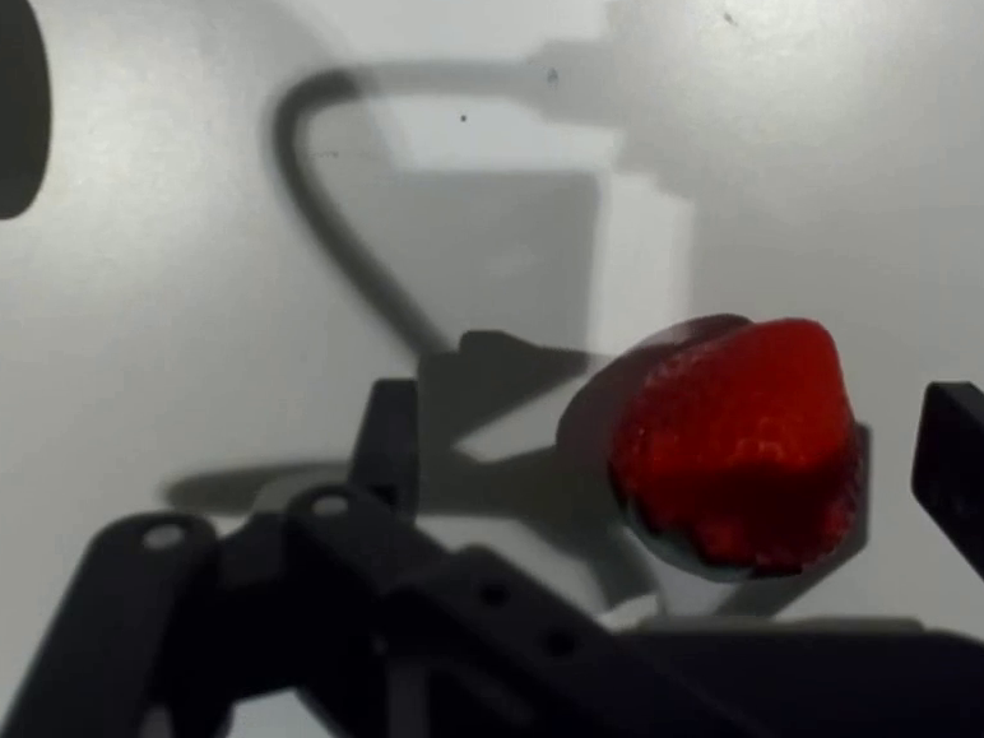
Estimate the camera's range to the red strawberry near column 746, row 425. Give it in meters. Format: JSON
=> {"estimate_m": 0.158}
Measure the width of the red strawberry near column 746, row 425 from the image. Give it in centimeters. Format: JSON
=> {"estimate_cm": 4.4}
